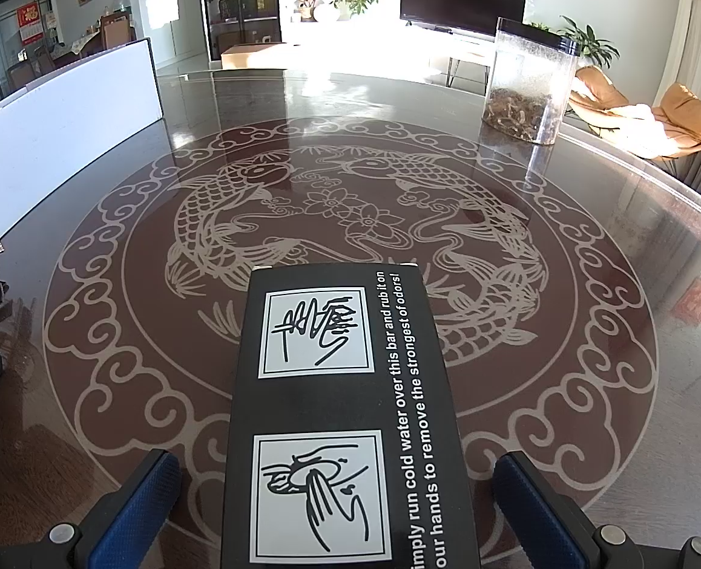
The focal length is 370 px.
> For this image, determine the depth of point column 231, row 39.
Options: 4247 millimetres | 2797 millimetres
2797 millimetres
> For this image, determine the depth of point column 222, row 406.
Options: 66 millimetres | 122 millimetres | 226 millimetres | 36 millimetres
122 millimetres
> For this image, determine the depth of point column 479, row 181.
Options: 125 millimetres | 89 millimetres | 246 millimetres | 176 millimetres
246 millimetres
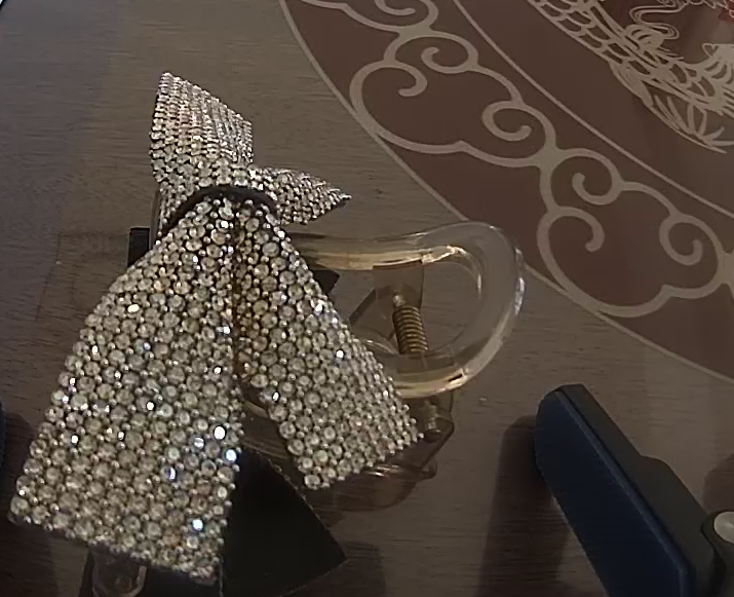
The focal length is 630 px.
> For this image, determine the depth of point column 551, row 230.
Options: 316 millimetres | 151 millimetres
151 millimetres
> For this image, determine the depth of point column 468, row 141.
Options: 160 millimetres | 97 millimetres
160 millimetres
> For this image, determine the depth of point column 154, row 278.
Options: 69 millimetres | 38 millimetres | 126 millimetres | 232 millimetres
69 millimetres
